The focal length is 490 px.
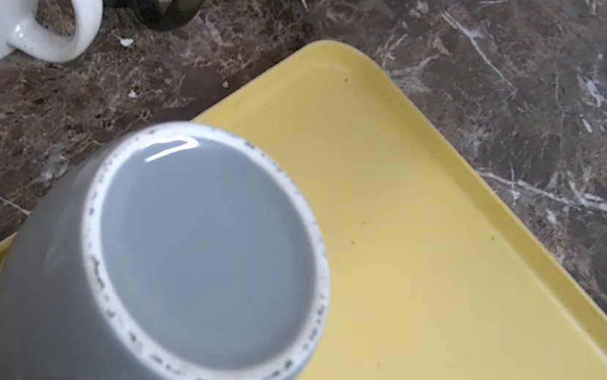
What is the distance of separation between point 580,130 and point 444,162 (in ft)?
0.550

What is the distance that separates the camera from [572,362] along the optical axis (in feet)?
0.998

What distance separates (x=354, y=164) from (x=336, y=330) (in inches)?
3.42

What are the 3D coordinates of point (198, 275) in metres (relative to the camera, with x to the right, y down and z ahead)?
(-0.020, 0.015, 0.094)

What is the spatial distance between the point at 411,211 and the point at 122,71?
0.167 metres

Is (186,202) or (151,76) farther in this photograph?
(151,76)

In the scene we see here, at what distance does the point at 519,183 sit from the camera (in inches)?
14.20

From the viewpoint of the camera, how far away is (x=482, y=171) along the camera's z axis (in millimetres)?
347

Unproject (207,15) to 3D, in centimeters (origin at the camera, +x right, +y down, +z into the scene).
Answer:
(-5.6, -9.5, 28.0)

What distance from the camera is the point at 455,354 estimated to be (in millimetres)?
263

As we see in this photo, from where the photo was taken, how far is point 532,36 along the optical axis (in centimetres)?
46.8

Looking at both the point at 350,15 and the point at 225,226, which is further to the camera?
the point at 350,15

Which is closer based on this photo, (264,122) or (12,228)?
(12,228)

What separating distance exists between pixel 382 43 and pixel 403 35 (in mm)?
25

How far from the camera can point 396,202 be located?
0.287 m

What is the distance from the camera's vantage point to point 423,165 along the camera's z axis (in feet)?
1.022

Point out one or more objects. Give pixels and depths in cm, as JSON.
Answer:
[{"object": "mug", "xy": [183, 283], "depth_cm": 9.1}]

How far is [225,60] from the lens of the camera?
271 mm
